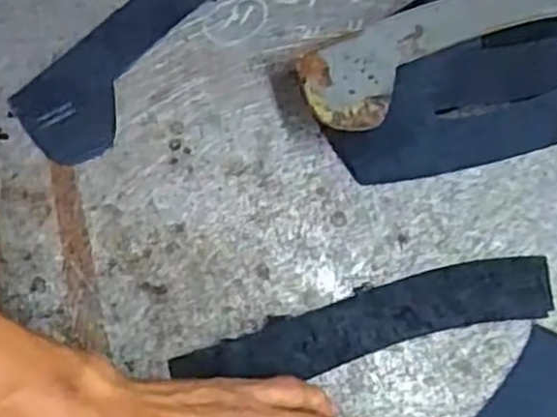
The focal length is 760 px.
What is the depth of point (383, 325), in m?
0.436
